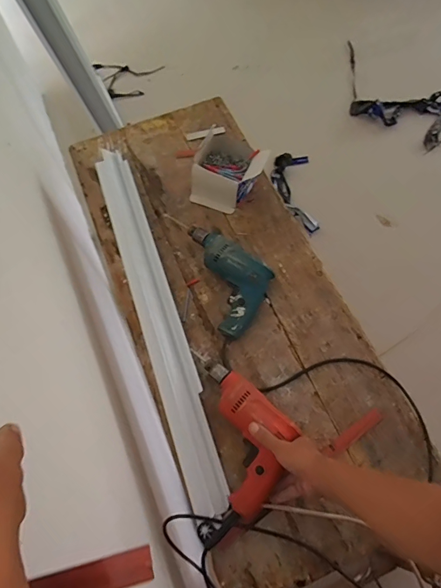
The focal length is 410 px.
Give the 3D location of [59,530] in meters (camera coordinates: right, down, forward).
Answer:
(-0.199, 0.291, 0.500)

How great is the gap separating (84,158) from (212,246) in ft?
1.487

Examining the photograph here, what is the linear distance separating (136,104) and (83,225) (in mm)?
1136

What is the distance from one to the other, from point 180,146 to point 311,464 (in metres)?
0.808

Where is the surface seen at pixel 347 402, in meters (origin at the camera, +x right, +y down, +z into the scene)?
(0.239, 0.204, 0.763)

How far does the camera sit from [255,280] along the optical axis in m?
0.827

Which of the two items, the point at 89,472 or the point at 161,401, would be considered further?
the point at 161,401

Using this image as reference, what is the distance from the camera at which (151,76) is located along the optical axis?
215.8 centimetres

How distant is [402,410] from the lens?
75.3 centimetres

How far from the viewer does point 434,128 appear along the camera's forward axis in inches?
76.23

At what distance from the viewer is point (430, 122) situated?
1.940 m

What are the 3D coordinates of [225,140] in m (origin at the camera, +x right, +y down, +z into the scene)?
(0.012, -0.364, 0.963)

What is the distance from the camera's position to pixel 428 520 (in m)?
0.452

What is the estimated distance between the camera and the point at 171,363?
0.777 metres

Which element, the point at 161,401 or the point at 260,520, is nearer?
the point at 260,520

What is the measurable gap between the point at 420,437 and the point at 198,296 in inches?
19.57

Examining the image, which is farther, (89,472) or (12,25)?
(12,25)

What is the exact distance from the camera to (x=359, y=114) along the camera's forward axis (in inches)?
79.32

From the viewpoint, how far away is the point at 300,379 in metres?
0.784

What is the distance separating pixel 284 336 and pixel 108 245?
0.447 m

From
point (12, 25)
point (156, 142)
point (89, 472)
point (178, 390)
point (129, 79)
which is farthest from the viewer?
point (129, 79)

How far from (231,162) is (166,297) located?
0.376m

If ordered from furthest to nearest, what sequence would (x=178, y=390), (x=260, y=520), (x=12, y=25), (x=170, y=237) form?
(x=12, y=25) > (x=170, y=237) > (x=178, y=390) > (x=260, y=520)
